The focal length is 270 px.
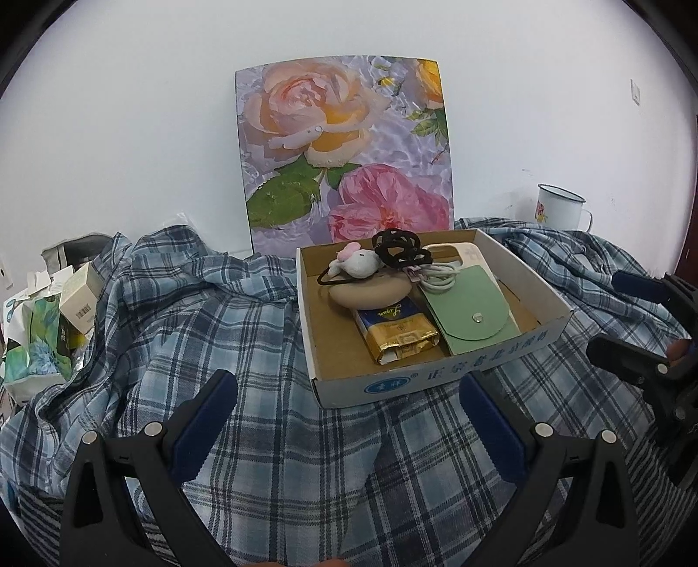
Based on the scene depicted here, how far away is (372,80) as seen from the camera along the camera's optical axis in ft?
0.934

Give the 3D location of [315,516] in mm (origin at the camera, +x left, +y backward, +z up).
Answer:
(19, -110, -123)

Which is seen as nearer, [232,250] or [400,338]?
[400,338]

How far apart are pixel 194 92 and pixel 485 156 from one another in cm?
50.7

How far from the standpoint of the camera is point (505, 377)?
0.188 m

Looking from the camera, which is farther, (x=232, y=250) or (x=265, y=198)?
(x=232, y=250)

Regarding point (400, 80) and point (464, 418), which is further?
point (400, 80)

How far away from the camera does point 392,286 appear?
0.229 m

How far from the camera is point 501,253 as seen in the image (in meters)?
0.285

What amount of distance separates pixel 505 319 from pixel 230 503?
25.4 cm

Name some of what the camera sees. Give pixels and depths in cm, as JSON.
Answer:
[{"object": "green pouch", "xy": [471, 314], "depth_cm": 21.3}, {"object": "blue plaid shirt", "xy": [244, 349], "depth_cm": 23.2}, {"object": "gold packet", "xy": [402, 336], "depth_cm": 21.0}, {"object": "rose picture board", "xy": [345, 153], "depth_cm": 32.2}, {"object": "black hair clip", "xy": [397, 249], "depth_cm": 24.2}, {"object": "small white plush", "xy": [358, 262], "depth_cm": 23.0}]

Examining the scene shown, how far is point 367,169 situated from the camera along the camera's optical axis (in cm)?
33.3

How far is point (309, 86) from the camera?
280 millimetres

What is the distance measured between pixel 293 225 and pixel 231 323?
0.529 ft

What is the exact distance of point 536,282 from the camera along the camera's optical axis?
233mm

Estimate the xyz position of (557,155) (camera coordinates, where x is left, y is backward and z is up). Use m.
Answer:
(-0.486, -0.418, 0.322)

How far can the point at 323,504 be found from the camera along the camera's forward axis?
117 mm

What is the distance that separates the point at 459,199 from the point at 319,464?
47.5 cm
